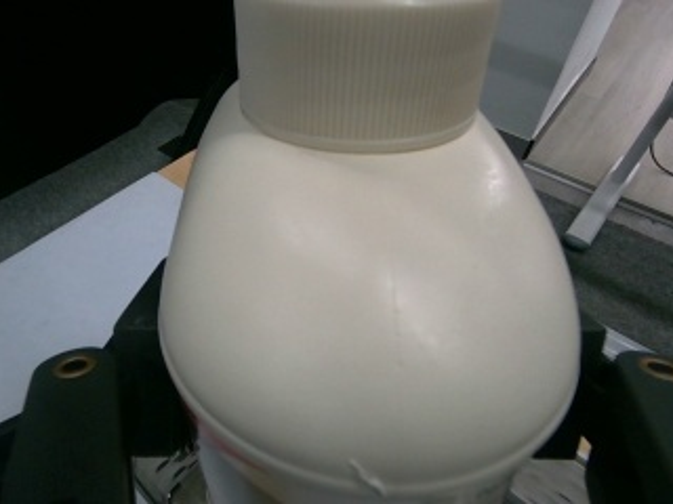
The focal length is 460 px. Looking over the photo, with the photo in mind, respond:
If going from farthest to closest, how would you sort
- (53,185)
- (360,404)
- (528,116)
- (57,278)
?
(528,116)
(53,185)
(57,278)
(360,404)

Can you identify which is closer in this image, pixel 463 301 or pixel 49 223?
pixel 463 301

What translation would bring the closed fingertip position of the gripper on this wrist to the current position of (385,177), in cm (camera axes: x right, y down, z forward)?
(0.9, -1.8, -4.3)

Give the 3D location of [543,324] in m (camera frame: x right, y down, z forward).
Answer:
(0.029, 0.010, 0.068)

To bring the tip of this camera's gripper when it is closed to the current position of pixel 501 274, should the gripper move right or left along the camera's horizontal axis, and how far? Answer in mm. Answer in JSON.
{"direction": "right", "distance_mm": 25}

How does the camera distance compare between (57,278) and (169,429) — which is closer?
(169,429)

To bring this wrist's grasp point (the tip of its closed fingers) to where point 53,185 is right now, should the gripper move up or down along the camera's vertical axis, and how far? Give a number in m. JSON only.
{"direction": "up", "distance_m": 0.209}

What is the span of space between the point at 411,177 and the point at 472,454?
0.04 meters

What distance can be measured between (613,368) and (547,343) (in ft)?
0.05

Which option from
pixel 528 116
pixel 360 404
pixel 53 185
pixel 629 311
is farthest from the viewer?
pixel 528 116

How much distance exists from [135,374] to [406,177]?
5.4 centimetres

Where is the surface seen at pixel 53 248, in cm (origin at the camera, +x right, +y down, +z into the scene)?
(-25.9, -0.3, 39.6)

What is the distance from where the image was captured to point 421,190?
70 millimetres

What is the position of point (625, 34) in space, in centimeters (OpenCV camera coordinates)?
(135.7, -102.9, 227.9)

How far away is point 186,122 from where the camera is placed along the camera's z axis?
1.55 metres

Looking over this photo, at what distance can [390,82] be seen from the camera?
2.56 inches

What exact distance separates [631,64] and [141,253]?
2.37 m

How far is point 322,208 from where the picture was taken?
6.6cm

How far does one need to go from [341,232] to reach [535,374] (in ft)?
0.11

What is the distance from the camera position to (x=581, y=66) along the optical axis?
1.76 m

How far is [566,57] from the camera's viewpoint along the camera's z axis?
1379mm

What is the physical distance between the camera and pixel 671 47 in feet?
7.26

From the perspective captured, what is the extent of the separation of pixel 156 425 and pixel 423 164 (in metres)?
0.06

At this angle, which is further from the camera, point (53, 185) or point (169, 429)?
point (53, 185)

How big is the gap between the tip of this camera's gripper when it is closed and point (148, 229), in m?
0.36

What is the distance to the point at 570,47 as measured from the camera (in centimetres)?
136.1

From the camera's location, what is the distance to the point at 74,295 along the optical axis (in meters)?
0.36
